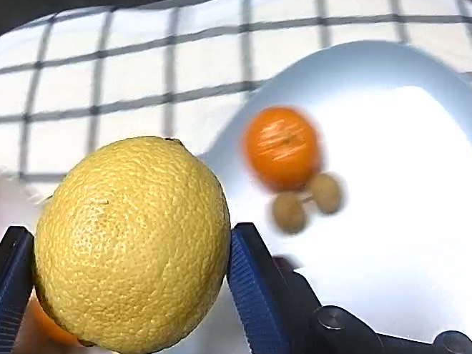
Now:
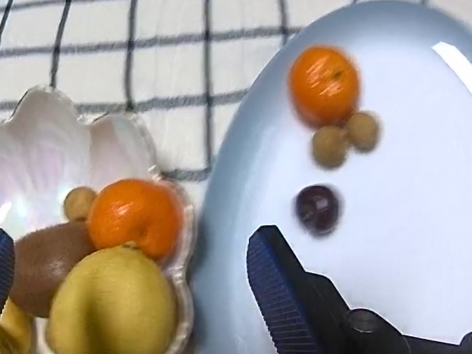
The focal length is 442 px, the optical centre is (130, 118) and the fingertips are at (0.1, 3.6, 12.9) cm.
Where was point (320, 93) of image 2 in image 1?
[274, 159]
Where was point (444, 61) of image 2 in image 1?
[417, 104]
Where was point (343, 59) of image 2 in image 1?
[301, 119]
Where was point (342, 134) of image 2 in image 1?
[303, 198]
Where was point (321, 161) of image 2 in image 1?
[281, 227]
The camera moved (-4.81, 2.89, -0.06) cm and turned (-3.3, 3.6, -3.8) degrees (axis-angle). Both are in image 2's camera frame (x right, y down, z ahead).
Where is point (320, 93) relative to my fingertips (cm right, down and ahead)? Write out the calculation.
Same point in image 1: (274, 159)
Lens distortion: too large to triangulate
Depth by eye ≈ 24.0 cm
Right of the camera ≈ 11.1 cm
Down from the camera ≈ -1.4 cm
Offset = (right, down, depth) - fingertips = (11.1, -1.4, 24.0) - (0.1, 3.6, 12.9) = (11.0, -5.0, 11.1) cm
Between the fingers? no
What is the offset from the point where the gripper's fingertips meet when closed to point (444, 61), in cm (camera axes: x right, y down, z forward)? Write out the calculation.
Same point in image 1: (417, 104)
Lens distortion: too large to triangulate
Depth by eye ≈ 25.2 cm
Right of the camera ≈ 22.2 cm
Down from the camera ≈ -4.0 cm
Offset = (right, down, depth) - fingertips = (22.2, -4.0, 25.2) - (0.1, 3.6, 12.9) = (22.1, -7.6, 12.3) cm
Between the fingers? no
